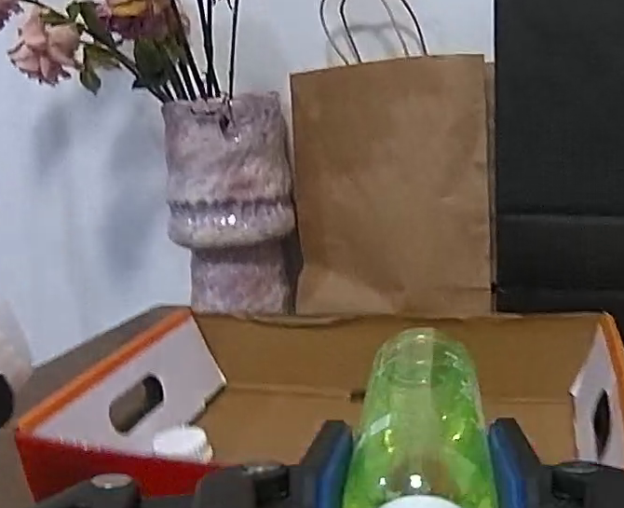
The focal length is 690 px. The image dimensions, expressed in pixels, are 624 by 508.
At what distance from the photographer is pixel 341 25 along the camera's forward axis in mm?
706

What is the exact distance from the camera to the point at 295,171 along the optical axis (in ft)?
2.350

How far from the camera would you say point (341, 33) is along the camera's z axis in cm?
70.8

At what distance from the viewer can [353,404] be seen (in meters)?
0.520

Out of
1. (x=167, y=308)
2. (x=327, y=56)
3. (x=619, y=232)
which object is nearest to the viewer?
(x=619, y=232)

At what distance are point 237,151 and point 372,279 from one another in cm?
18.0

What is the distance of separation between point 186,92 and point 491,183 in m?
0.311

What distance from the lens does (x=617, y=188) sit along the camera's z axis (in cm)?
51.6

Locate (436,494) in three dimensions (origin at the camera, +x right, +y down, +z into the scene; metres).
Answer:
(0.020, 0.040, 0.110)

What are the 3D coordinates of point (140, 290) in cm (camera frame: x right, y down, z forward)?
(-23.1, 4.7, 90.9)

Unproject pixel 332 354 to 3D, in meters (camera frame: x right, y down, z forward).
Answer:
(0.015, 0.078, 0.534)

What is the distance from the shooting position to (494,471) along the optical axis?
0.119 m

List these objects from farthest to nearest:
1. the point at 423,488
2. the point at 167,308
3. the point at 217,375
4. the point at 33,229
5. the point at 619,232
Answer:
the point at 33,229 → the point at 167,308 → the point at 217,375 → the point at 619,232 → the point at 423,488

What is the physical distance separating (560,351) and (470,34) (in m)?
0.339

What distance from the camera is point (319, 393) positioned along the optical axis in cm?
54.3

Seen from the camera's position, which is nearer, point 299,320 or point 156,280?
point 299,320

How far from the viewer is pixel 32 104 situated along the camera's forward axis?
36.52 inches

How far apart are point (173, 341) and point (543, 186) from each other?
1.053 feet

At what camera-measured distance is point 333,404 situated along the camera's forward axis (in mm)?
524

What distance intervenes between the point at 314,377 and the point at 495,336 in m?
0.147

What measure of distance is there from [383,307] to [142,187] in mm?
377

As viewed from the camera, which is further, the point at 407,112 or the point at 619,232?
the point at 407,112

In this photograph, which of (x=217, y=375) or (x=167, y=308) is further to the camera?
(x=167, y=308)
